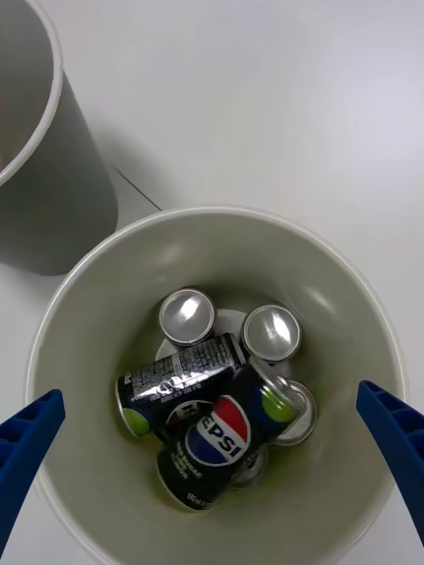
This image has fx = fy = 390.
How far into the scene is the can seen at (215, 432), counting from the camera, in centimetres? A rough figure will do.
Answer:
Looks like 25 centimetres.
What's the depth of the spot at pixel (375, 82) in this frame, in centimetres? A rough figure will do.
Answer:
Estimated at 52 centimetres.
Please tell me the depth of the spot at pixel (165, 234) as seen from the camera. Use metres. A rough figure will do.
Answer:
0.25 metres.
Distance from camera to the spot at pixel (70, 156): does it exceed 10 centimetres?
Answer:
yes
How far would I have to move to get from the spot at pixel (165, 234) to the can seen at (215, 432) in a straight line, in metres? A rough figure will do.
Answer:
It's about 0.14 metres.
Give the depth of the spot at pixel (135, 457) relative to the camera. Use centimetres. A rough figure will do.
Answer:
It's 29 centimetres away.
